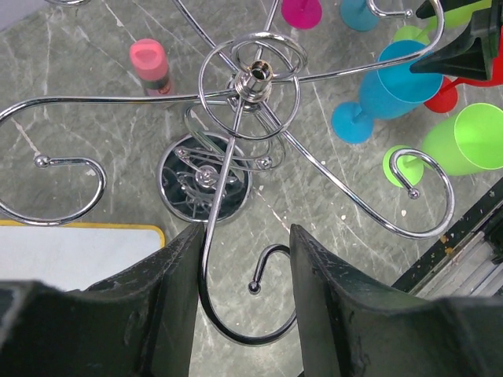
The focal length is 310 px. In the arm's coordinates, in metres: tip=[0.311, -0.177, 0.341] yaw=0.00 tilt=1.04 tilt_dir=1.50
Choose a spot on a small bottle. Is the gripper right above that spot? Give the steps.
Small bottle: pixel (147, 54)
Where the gripper would land: (228, 239)
Error right in the image ~ -0.104 m
Error up in the image ~ 0.215 m
Image right, in the arm's axes = (cos(yaw), sin(yaw)) = (cos(0.00), sin(0.00)) = (1.000, 0.000)
Image up, in the arm's axes = (-sin(yaw), cos(yaw)) = (0.000, 1.000)
Move = error right * image right + error up * image up = -0.104 * (1.000, 0.000) + 0.215 * (0.000, 1.000) = (-0.104, 0.215) m
Goal = tip + move = (0.311, -0.177) + (-0.104, 0.215) = (0.207, 0.038) m
Distance to move = sqrt((-0.104)**2 + 0.215**2) = 0.239 m
Lined up (within 0.02 m)? 0.239 >= 0.02, so no
